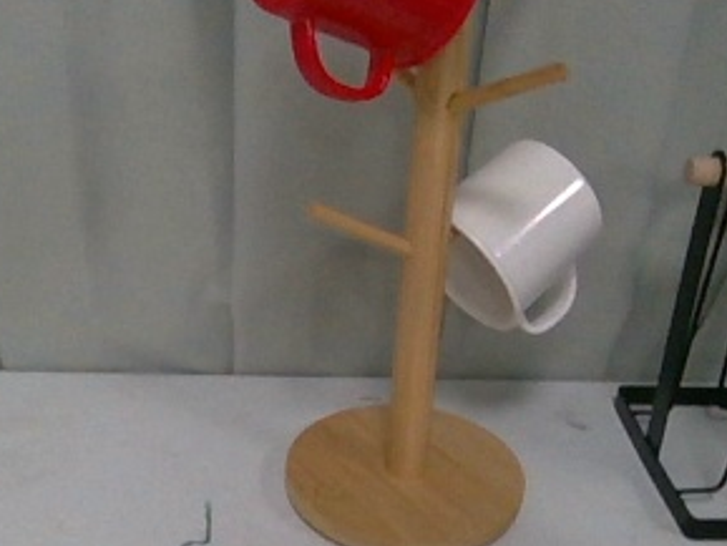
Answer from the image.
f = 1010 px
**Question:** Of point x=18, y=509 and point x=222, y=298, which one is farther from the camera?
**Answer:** point x=222, y=298

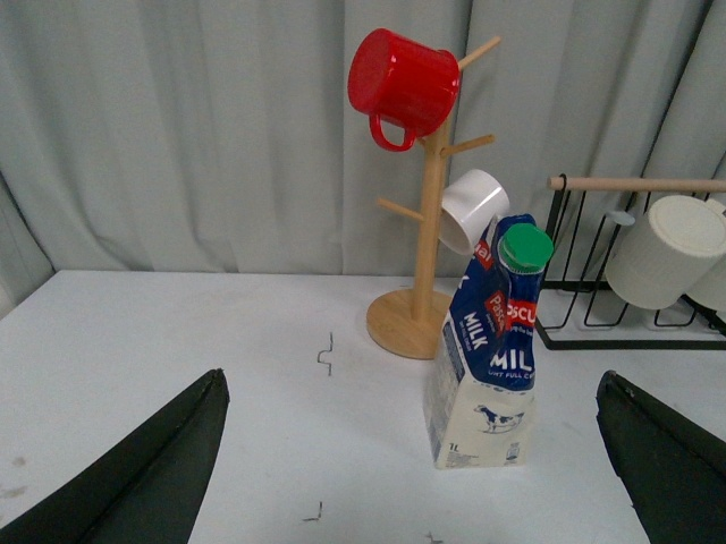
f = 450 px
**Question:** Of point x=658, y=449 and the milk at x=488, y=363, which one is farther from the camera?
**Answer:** the milk at x=488, y=363

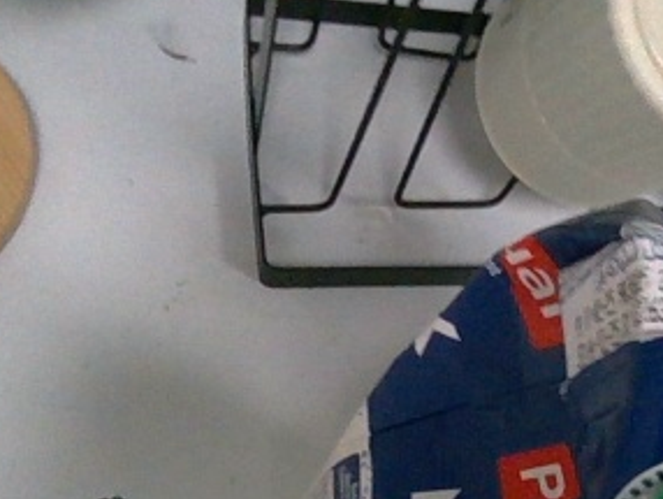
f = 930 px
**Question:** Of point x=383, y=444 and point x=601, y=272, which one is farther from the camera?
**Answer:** point x=383, y=444

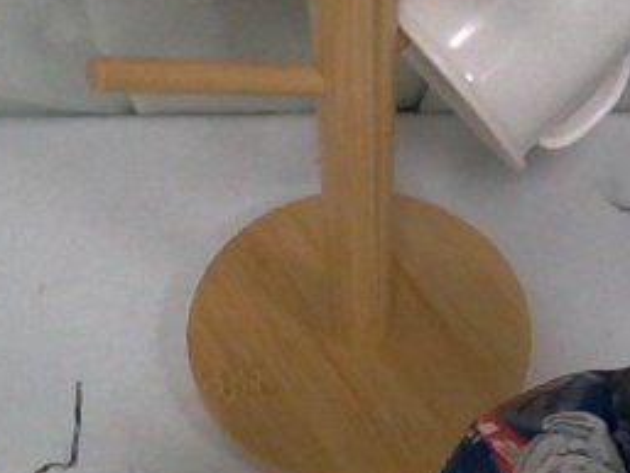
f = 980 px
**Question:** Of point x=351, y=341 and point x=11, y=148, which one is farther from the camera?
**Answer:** point x=11, y=148

